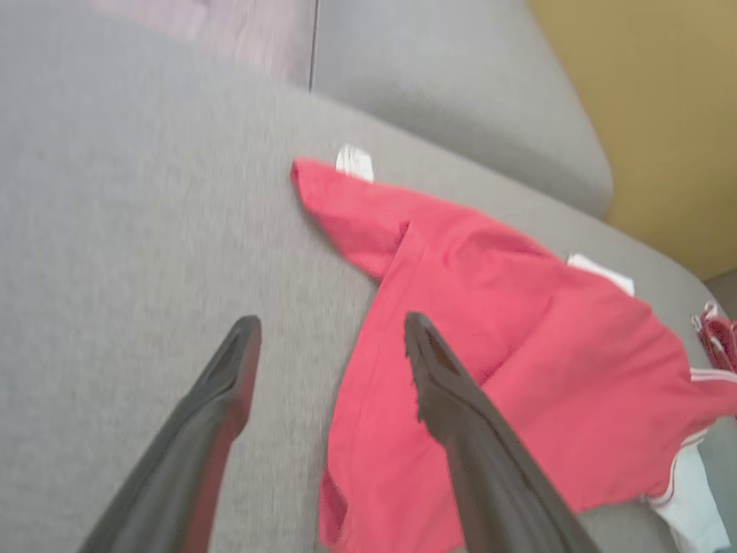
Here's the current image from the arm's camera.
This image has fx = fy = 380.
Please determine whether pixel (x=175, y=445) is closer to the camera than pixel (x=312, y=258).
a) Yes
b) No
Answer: a)
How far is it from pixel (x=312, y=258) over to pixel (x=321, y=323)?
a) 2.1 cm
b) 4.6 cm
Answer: b)
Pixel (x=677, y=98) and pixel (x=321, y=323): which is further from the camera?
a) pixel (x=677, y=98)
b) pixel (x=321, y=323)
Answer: a)
